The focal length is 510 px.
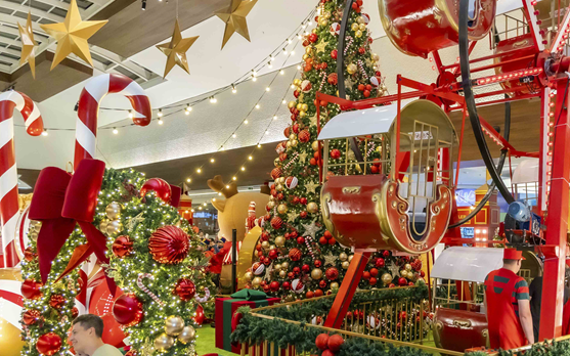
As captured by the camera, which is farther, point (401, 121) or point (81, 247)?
point (401, 121)

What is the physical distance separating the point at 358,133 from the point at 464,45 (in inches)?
39.6

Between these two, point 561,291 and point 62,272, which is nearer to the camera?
point 62,272

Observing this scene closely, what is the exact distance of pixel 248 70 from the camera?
13416 mm

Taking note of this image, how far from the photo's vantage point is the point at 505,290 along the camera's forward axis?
12.6ft

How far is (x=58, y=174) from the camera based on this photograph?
3007 mm

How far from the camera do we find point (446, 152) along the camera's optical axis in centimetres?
537

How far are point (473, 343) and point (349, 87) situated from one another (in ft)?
12.3

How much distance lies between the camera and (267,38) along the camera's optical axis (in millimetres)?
11867

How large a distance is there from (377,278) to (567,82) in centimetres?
348

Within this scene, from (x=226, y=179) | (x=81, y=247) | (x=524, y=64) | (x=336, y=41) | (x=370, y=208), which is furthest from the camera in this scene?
(x=226, y=179)

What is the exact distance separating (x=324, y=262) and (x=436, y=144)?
9.85 ft

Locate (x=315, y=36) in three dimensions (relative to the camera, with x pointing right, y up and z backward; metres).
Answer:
(0.44, 1.98, -7.12)

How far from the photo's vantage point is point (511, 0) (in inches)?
213

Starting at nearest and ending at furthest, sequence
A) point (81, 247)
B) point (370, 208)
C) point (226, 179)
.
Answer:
point (81, 247) < point (370, 208) < point (226, 179)

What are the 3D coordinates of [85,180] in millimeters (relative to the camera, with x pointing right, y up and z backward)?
(-1041, -14, -2795)

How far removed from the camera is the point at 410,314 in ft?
21.5

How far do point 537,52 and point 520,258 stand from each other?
1.88 metres

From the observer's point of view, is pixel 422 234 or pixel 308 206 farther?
pixel 308 206

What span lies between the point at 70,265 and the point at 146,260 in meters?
0.55

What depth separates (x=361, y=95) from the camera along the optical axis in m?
6.88

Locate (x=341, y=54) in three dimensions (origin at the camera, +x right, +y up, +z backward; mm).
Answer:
(556, 1205, -4966)

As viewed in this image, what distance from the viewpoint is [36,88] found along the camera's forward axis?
17.2 m
